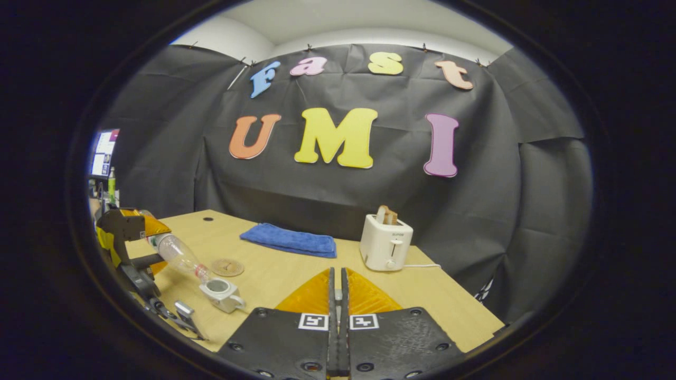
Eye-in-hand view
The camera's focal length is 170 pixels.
[request] Please tell me the depth of the spot at pixel (395, 239) as seen from the camera.
[reply] 46 centimeters
[request] Which one is farther, camera-wise: the spot at pixel (458, 312) or the spot at pixel (439, 116)?
[reply] The spot at pixel (439, 116)
[request] From where the camera is, is the spot at pixel (226, 309) the more distant one compared to the spot at pixel (458, 259)? True or false?
[reply] False
[request] distance camera the spot at pixel (367, 153)
[reply] 66 centimeters
